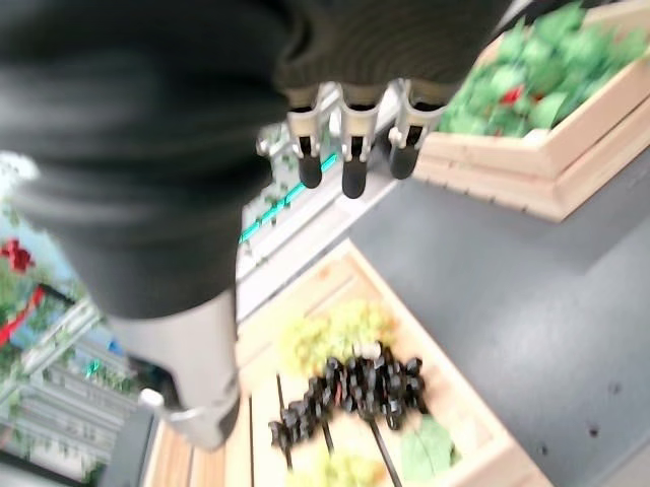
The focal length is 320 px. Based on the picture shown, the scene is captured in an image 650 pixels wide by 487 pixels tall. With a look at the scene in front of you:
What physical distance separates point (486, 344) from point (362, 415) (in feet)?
0.605

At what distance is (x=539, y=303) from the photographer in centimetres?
41.3

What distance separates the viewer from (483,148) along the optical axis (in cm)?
49.1

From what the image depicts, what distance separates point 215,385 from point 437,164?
640 millimetres

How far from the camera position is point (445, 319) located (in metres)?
0.471

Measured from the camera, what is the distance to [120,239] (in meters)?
0.069

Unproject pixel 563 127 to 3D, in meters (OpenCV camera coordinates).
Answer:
(0.314, -0.165, 0.397)

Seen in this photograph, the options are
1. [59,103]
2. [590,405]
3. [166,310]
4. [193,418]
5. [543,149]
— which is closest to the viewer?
[59,103]

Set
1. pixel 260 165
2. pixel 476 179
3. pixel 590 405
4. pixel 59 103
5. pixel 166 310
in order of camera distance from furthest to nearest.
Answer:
pixel 476 179 > pixel 590 405 > pixel 166 310 > pixel 260 165 > pixel 59 103

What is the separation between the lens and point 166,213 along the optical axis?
2.61 inches

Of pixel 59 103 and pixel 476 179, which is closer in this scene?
pixel 59 103

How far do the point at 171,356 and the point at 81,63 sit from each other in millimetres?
100

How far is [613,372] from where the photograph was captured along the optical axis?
316 mm

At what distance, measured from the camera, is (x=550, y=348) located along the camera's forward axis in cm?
36.5

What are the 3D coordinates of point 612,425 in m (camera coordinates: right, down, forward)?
(0.276, 0.151, 0.288)

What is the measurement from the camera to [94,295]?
0.343ft

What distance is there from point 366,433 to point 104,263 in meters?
0.372

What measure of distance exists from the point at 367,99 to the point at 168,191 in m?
0.091

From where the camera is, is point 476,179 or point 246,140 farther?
point 476,179

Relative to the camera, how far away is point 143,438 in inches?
33.87

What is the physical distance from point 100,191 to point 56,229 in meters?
0.015

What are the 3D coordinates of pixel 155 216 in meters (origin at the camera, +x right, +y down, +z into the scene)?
(-0.032, -0.009, 0.065)

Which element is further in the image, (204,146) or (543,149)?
(543,149)
